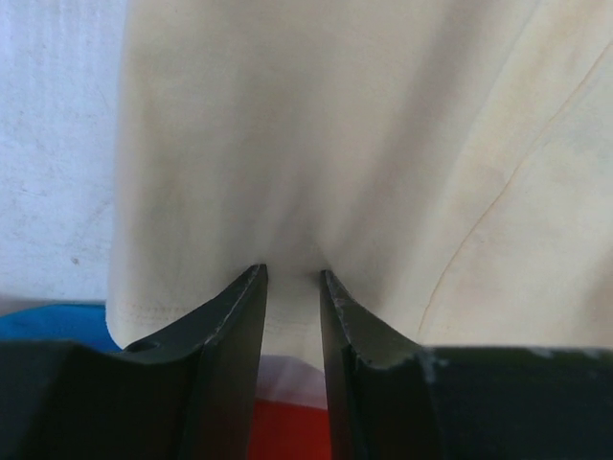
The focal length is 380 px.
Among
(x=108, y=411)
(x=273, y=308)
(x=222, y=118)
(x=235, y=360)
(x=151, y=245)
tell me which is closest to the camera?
(x=108, y=411)

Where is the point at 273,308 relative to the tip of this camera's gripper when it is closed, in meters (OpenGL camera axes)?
(-0.008, -0.014, -0.008)

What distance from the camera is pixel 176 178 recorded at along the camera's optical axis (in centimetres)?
12.3

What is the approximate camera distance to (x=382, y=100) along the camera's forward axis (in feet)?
0.368

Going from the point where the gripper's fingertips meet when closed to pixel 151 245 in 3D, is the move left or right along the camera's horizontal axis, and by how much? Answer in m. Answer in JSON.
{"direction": "left", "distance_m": 0.050}

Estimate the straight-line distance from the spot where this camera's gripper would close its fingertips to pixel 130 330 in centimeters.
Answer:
6.9

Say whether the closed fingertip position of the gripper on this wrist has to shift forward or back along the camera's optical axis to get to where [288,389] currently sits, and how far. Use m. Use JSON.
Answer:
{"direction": "forward", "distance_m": 0.048}

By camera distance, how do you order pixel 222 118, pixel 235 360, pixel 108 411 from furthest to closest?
pixel 222 118
pixel 235 360
pixel 108 411

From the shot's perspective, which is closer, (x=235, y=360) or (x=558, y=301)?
(x=235, y=360)

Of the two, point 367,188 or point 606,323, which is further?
point 606,323

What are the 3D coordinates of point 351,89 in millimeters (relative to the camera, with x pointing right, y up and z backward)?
(14, 42, -110)

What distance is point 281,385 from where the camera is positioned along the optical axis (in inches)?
7.68

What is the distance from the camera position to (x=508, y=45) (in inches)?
4.08

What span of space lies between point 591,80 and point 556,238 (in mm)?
58

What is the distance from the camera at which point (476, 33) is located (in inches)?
4.00

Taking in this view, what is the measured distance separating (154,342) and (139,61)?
0.076 m

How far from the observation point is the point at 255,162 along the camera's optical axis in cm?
12.2

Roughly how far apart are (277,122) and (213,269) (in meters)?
0.061

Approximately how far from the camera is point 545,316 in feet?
0.544

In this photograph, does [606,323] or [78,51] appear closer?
[78,51]

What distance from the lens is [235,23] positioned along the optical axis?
0.325 ft

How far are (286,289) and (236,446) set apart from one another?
0.067m

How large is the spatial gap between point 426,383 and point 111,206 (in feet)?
0.425

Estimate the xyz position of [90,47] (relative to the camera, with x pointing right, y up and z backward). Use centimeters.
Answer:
(-6.0, 5.2, -10.4)

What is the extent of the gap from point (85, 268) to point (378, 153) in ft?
0.394

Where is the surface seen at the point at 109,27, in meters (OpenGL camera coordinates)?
(-0.053, 0.056, -0.101)

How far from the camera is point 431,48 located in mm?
104
